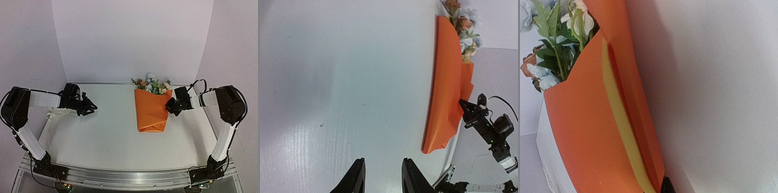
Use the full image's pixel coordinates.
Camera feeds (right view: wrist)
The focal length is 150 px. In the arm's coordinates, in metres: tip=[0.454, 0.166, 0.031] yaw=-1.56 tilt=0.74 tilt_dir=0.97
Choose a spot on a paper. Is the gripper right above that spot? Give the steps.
Paper: at (582, 146)
Where the gripper would land: (684, 165)
Error right in the picture ≈ -0.095 m
Error up in the picture ≈ 0.006 m
Picture right, in the arm's axes = (cos(yaw), sin(yaw)) = (cos(-1.56), sin(-1.56)) = (0.011, -1.000)
Picture up, in the arm's axes = (-sin(yaw), cos(yaw)) = (1.000, 0.011)
Move = error right × picture right + error up × picture up = -0.095 × (0.011, -1.000) + 0.006 × (1.000, 0.011) = (0.005, 0.095) m
New position = tip + move = (0.454, 0.166) + (0.005, 0.095) = (0.459, 0.261) m
Distance to move = √(0.005² + 0.095²) = 0.095 m
Lined up (within 0.02 m)? 0.095 ≥ 0.02, so no
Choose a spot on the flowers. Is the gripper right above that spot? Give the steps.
Flowers: at (560, 40)
Where the gripper would land: (684, 165)
Error right in the picture ≈ -0.134 m
Error up in the picture ≈ 0.128 m
Picture right, in the arm's axes = (cos(yaw), sin(yaw)) = (cos(-1.56), sin(-1.56)) = (0.011, -1.000)
Picture up, in the arm's axes = (-sin(yaw), cos(yaw)) = (1.000, 0.011)
Move = error right × picture right + error up × picture up = -0.134 × (0.011, -1.000) + 0.128 × (1.000, 0.011) = (0.127, 0.135) m
New position = tip + move = (0.454, 0.166) + (0.127, 0.135) = (0.581, 0.301) m
Distance to move = √(0.127² + 0.135²) = 0.185 m
Lined up (within 0.02 m)? 0.185 ≥ 0.02, so no
